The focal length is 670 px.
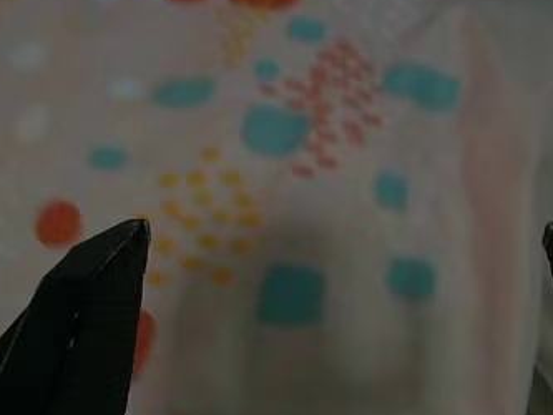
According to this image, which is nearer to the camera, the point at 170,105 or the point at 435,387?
the point at 435,387

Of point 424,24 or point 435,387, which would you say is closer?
point 435,387

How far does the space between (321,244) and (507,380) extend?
7.3cm

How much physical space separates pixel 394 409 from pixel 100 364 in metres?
0.137

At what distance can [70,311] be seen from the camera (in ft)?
0.278

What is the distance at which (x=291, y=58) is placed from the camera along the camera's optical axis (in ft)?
0.884

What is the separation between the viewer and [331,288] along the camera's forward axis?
0.719ft

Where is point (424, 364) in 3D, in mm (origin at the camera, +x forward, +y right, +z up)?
(213, 47, -49)

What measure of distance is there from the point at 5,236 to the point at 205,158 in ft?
0.235

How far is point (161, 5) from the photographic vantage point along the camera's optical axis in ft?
0.953

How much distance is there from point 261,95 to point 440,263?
0.093m

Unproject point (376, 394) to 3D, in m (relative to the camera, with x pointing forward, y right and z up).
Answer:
(0.209, 0.031, -0.057)

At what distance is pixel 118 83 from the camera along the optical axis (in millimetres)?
262

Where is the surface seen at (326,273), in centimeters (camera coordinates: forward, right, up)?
(22.1, 1.6, -2.1)

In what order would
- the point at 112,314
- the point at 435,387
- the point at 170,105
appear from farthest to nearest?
the point at 170,105, the point at 435,387, the point at 112,314

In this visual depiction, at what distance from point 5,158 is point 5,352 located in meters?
0.176

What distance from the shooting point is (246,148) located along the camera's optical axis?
0.789ft

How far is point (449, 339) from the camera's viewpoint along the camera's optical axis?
0.712ft

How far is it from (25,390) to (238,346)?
140mm

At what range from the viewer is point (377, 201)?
0.233 meters

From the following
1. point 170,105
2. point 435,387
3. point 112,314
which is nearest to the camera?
point 112,314

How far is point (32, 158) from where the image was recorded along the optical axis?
0.787ft
